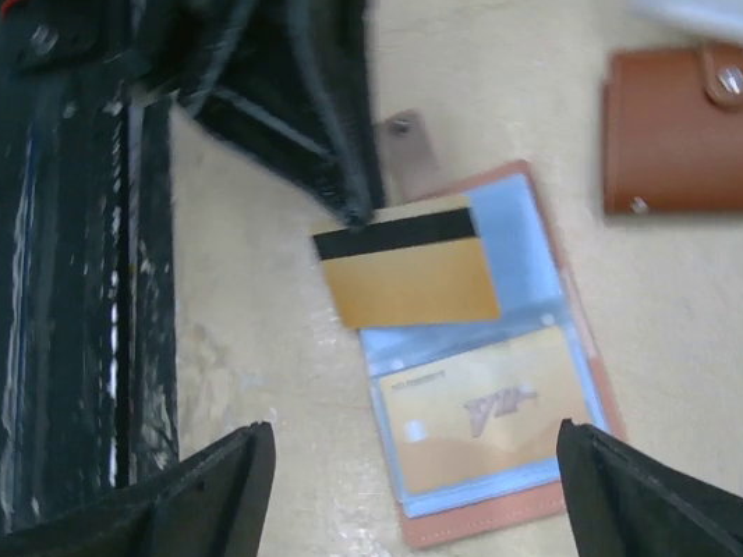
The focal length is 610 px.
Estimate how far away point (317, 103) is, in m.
0.22
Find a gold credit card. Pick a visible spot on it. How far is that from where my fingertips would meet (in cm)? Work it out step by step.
Where the fingertips would meet: at (415, 452), depth ~ 14.6 cm
Gold credit card: at (477, 407), depth ~ 26.8 cm
Ahead = object depth - fingertip depth = 26.8 - 14.6 = 12.2 cm
Right of the fingertips ~ 2.6 cm
Down from the fingertips ~ 1.0 cm
Straight-line distance = sqrt(ahead**2 + right**2 + down**2) = sqrt(12.2**2 + 2.6**2 + 1.0**2) = 12.5 cm
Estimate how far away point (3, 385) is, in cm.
33.7
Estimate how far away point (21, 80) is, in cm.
38.9
